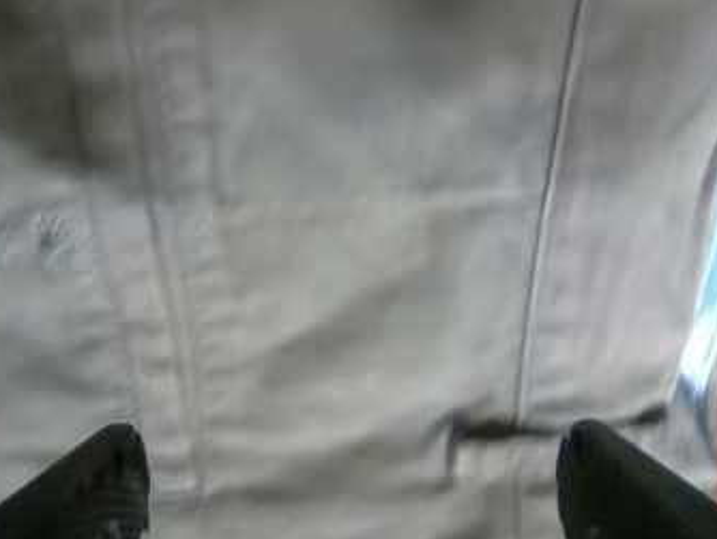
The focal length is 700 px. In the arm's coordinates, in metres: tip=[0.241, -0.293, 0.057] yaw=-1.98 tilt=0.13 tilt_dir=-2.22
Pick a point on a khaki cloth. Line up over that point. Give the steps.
Khaki cloth: pixel (305, 147)
Going straight down, the gripper lands at: (315, 228)
Error right in the picture ≈ -0.002 m
Error up in the picture ≈ 0.019 m
Picture right, in the arm's axes = (cos(yaw), sin(yaw)) = (cos(-1.98), sin(-1.98)) = (-0.398, -0.917)
Picture up, in the arm's axes = (-sin(yaw), cos(yaw)) = (0.917, -0.398)
Move = error right × picture right + error up × picture up = -0.002 × (-0.398, -0.917) + 0.019 × (0.917, -0.398) = (0.018, -0.006) m
New position = tip + move = (0.241, -0.293) + (0.018, -0.006) = (0.259, -0.299) m
Distance to move = √(0.018² + (-0.006)²) = 0.019 m
Lined up before the move (within 0.02 m)? 0.019 < 0.02, so yes
